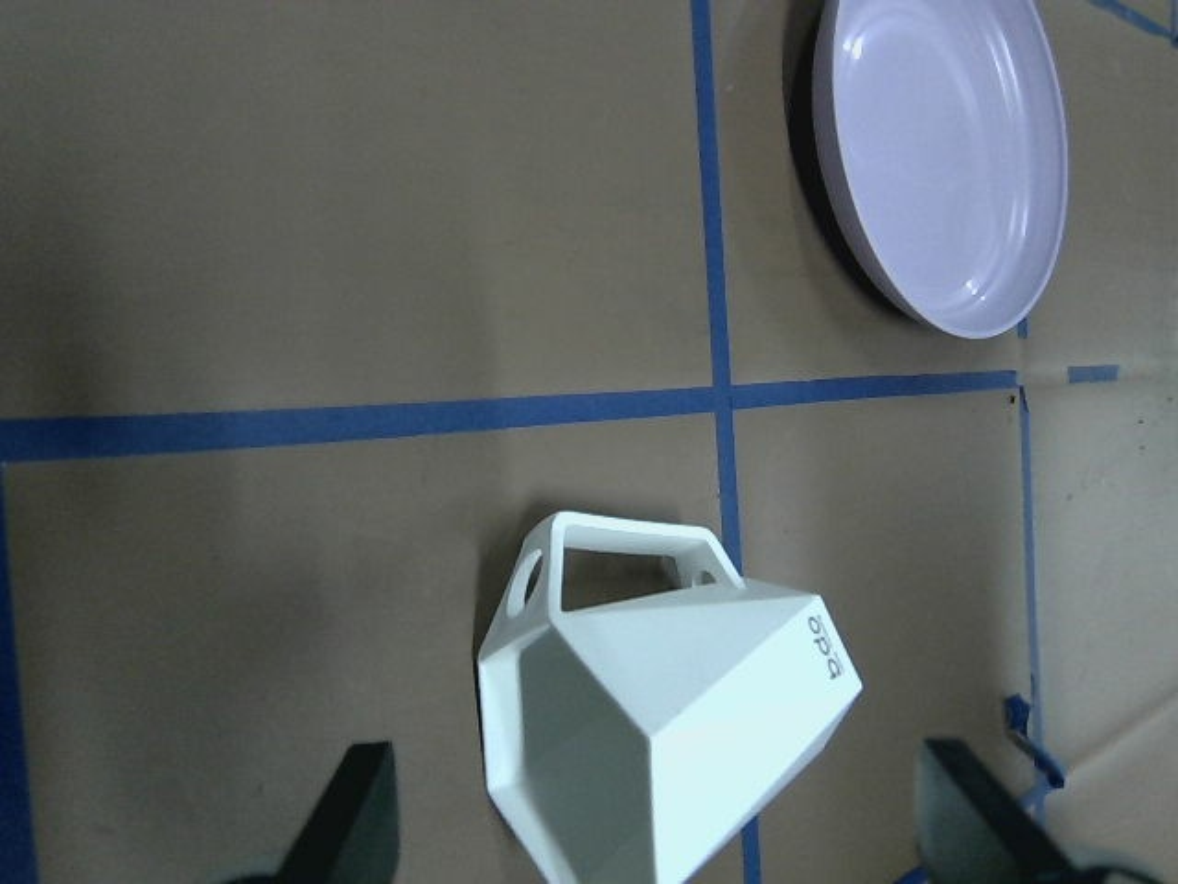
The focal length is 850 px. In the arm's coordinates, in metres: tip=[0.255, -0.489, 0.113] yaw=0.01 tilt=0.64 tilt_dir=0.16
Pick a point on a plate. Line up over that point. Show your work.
Plate: at (939, 105)
Spot straight below the gripper: (405, 637)
Gap right in the image ≈ 0.284 m
Gap up in the image ≈ 0.218 m
Image right, in the arm's axes = (cos(yaw), sin(yaw)) = (cos(0.01), sin(0.01)) = (1.000, 0.010)
Image up, in the arm's axes = (-sin(yaw), cos(yaw)) = (-0.010, 1.000)
Move = gap right × image right + gap up × image up = 0.284 × (1.000, 0.010) + 0.218 × (-0.010, 1.000) = (0.282, 0.221) m
Goal = tip + move = (0.255, -0.489) + (0.282, 0.221) = (0.537, -0.268) m
Length of the move = √(0.282² + 0.221²) = 0.358 m
Already lined up (within 0.02 m)? 0.358 ≥ 0.02, so no
